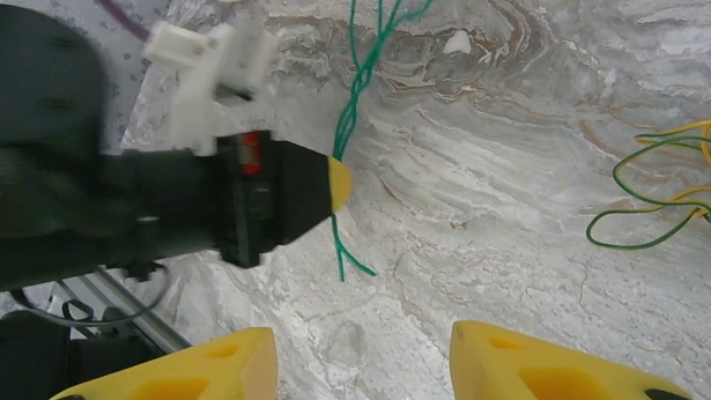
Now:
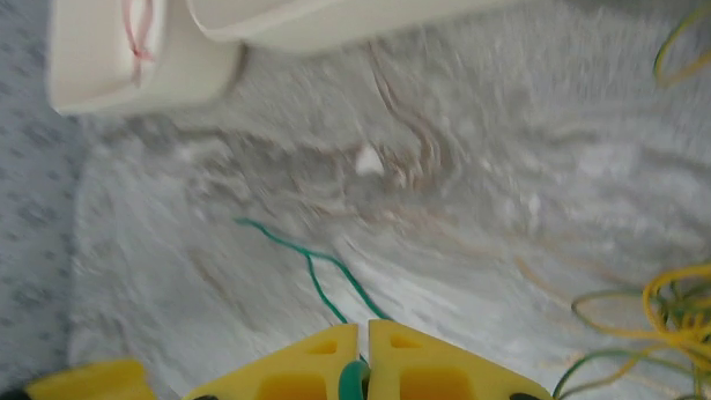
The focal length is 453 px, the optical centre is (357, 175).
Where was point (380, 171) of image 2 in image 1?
[467, 51]
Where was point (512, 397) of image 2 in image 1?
on the gripper
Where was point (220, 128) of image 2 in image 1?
[314, 16]
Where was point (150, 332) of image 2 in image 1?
hidden
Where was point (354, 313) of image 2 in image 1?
[407, 171]
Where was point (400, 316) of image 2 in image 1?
[454, 173]
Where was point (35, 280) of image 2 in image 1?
hidden
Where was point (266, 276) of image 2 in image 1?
[326, 142]
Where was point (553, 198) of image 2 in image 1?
[629, 72]
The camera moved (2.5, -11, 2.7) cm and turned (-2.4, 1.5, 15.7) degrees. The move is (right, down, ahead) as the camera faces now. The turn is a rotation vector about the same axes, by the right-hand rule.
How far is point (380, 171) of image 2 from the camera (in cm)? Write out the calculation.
Match in image 1: (467, 51)
Lens distortion: small
With the camera's turn undone = (467, 51) rotated by (2.4, -1.5, -15.7) degrees = (416, 7)
Shift in y = 7 - 171 = -164 px
Pixels from centre = 7 - 175 = -168 px
Depth = (focal length * move down - pixels from centre * move ahead) / shift = (453 * (-11) - (-168) * 2.7) / (-164) = (-4983 - (-453.6)) / (-164) = -4529.4 / (-164) = 27.6 cm
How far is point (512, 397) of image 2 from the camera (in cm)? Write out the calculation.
Match in image 1: it moves with the camera, so can't triangulate
Depth by eye ~ 6.2 cm
